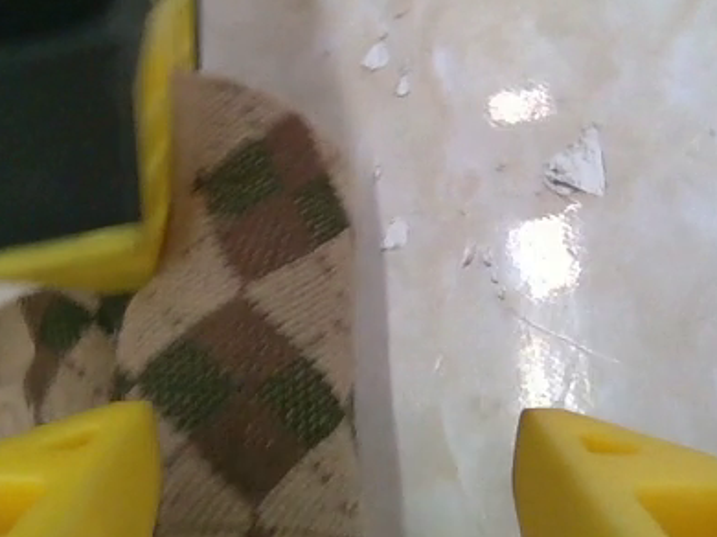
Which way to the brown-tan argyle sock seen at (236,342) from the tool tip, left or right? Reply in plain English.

Horizontally, the brown-tan argyle sock seen at (236,342) is offset from the gripper to the left.

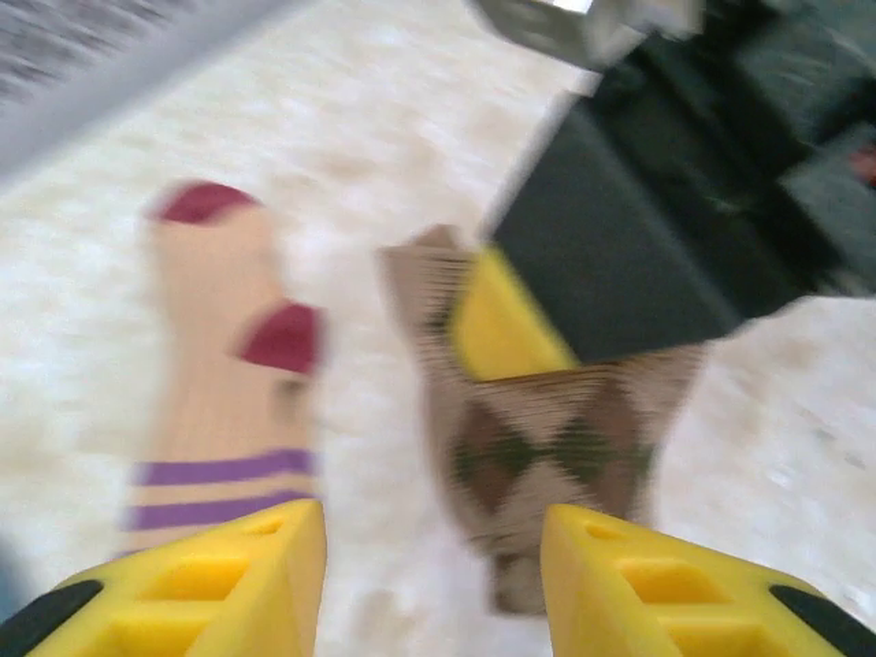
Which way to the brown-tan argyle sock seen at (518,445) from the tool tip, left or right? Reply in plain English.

Horizontally, the brown-tan argyle sock seen at (518,445) is offset from the gripper to the right.

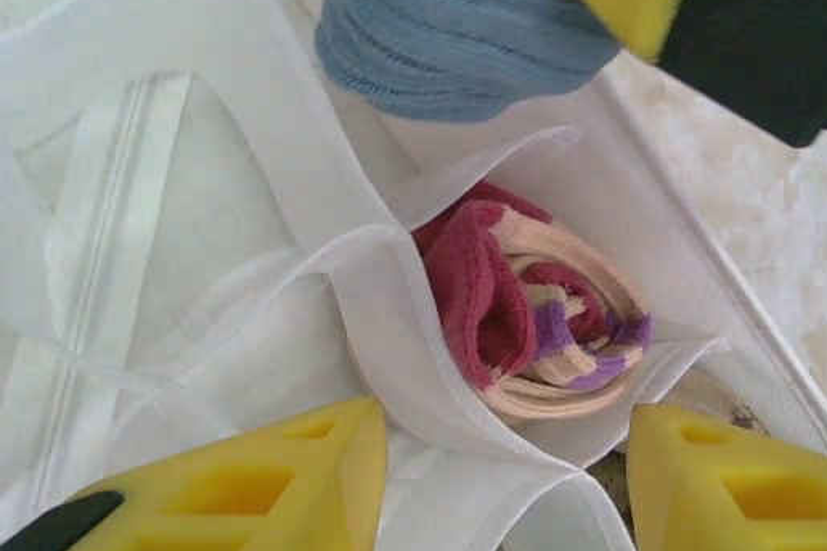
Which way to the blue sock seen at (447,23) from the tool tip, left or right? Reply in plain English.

Horizontally, the blue sock seen at (447,23) is offset from the gripper to the left.

